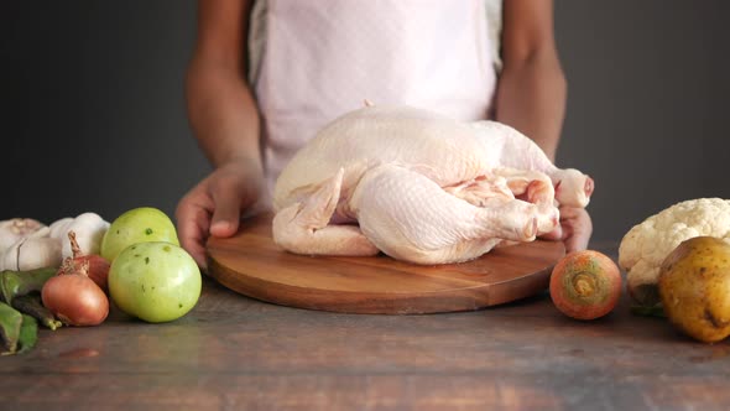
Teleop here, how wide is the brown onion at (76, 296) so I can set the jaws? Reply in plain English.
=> The width across the brown onion at (76, 296) works out to 2.0 inches.
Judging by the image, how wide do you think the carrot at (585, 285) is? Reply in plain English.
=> To grasp the carrot at (585, 285), the gripper must open about 2.1 inches.
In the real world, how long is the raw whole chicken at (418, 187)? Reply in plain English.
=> At full length, the raw whole chicken at (418, 187) measures close to 10.8 inches.
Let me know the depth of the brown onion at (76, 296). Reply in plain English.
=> The brown onion at (76, 296) sits 41.8 inches from the camera.
